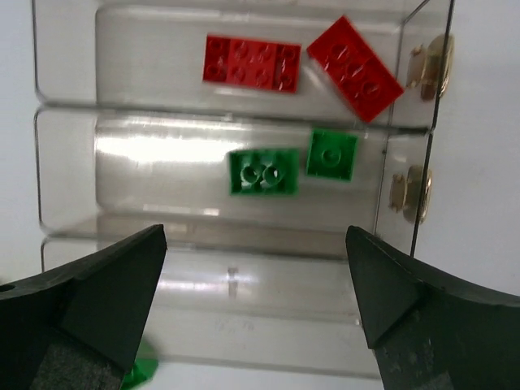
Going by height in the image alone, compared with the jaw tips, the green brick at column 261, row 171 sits higher.
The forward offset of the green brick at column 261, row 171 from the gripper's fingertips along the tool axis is 7.1 cm.
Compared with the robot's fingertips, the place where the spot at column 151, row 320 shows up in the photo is lower.
